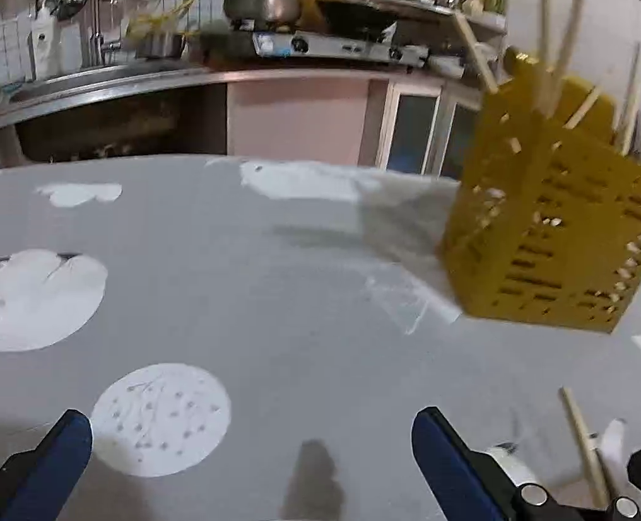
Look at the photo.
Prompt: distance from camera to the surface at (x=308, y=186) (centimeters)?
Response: 33

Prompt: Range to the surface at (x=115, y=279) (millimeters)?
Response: 208

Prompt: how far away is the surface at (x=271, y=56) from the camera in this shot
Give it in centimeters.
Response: 96

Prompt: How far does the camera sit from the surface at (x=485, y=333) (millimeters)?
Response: 224

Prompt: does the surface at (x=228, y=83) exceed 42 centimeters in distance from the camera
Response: yes

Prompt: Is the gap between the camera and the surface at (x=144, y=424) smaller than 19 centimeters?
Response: yes

